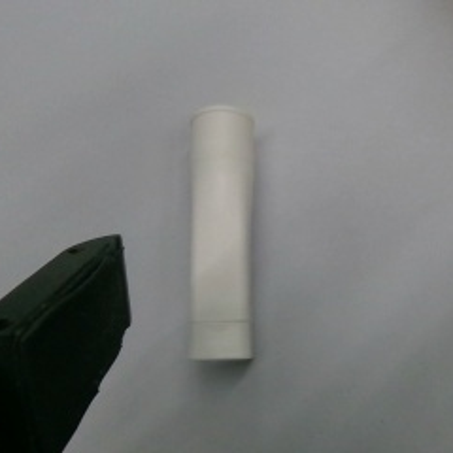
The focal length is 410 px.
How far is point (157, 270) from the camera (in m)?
0.155
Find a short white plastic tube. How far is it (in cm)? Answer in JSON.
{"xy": [221, 233], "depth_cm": 13.8}
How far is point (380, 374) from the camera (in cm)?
14.2
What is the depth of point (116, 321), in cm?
8.2
